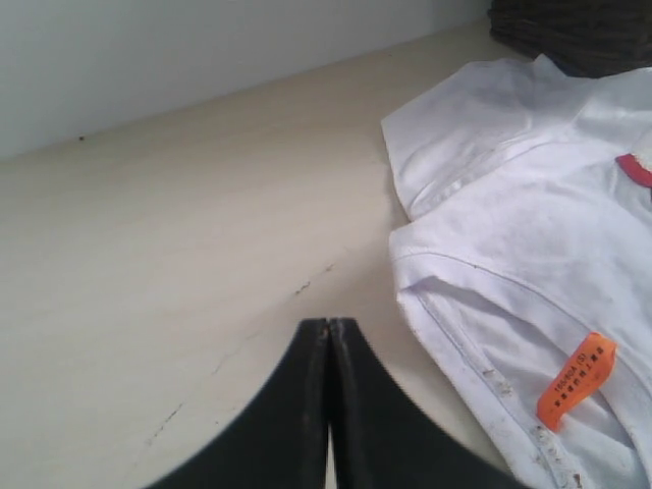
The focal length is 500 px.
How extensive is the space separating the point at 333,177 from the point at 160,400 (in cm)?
23.2

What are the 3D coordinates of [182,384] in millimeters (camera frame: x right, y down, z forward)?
(-88, 101, 313)

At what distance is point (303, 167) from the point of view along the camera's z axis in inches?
18.52

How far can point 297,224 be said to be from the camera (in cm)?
40.8

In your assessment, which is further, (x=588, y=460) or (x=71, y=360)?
(x=71, y=360)

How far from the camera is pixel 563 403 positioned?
0.237 metres

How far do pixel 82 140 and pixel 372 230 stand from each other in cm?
39.5

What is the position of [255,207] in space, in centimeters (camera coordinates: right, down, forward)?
(-6.0, -1.3, 43.7)

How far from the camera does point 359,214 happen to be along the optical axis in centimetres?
40.3

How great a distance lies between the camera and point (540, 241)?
31.3 cm

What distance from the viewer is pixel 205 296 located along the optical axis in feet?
1.203

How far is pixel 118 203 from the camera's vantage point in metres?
0.480

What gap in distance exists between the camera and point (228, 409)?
0.965ft

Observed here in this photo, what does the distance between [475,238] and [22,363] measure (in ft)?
1.035

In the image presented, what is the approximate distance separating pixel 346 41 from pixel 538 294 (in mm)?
399

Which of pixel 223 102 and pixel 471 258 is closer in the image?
pixel 471 258

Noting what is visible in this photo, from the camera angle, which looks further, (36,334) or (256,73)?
(256,73)
